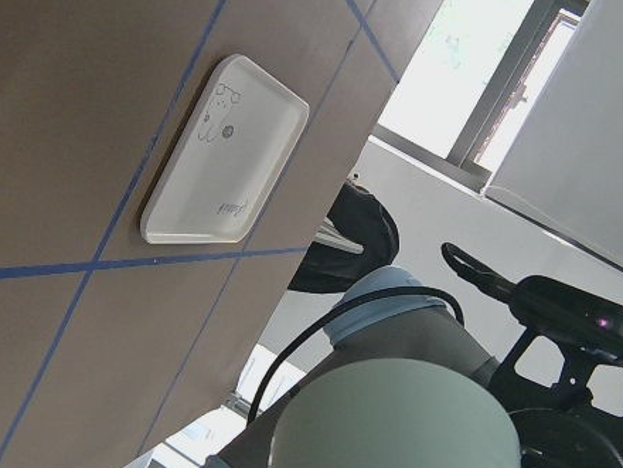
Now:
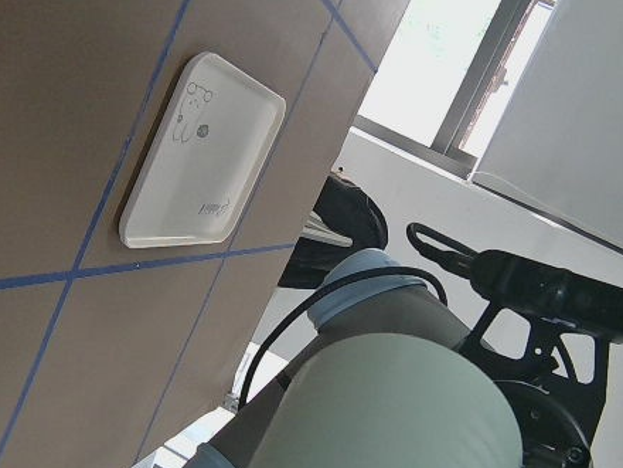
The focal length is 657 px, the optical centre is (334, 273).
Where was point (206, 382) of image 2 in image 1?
[211, 380]
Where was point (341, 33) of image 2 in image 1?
[368, 42]
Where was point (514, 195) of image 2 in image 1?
[527, 211]
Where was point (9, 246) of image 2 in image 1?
[34, 235]
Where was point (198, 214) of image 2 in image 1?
[217, 214]
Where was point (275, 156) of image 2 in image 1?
[295, 160]
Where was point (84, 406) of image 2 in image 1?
[92, 397]
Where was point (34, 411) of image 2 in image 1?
[45, 400]
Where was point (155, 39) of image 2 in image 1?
[189, 39]
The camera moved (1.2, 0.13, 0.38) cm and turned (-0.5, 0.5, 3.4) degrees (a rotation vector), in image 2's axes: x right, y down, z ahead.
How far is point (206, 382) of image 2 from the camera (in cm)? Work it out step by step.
Same point in image 1: (211, 380)
Lens distortion: small
Without the rotation = (211, 380) rotated by (0.5, -0.5, -3.4) degrees = (212, 382)
Shift in x = 212 - 206 = 6 px, too small to triangulate
Estimated depth ≈ 128.9 cm
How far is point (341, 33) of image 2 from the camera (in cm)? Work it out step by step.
Same point in image 1: (368, 42)
Lens distortion: small
Without the rotation = (368, 42) rotated by (0.5, -0.5, -3.4) degrees = (348, 34)
Shift in x = 348 - 341 = 7 px, too small to triangulate
Estimated depth ≈ 103.8 cm
